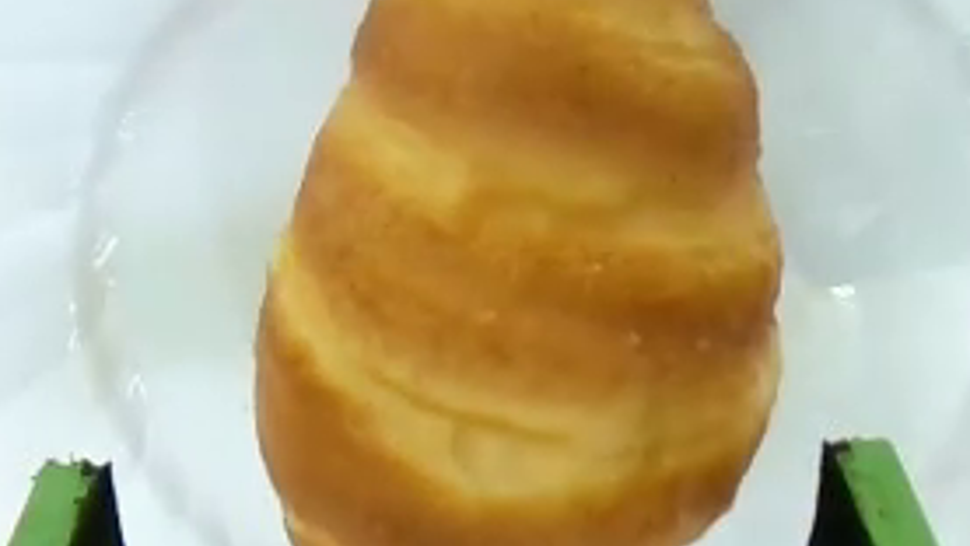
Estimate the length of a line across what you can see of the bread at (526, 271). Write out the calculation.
True size ≈ 6.3 cm
Edge pixels: (271, 271), (779, 271)
Apparent size = 779 − 271 = 508 px
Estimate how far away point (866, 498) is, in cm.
11.8
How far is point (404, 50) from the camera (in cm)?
14.3
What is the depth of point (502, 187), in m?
0.138
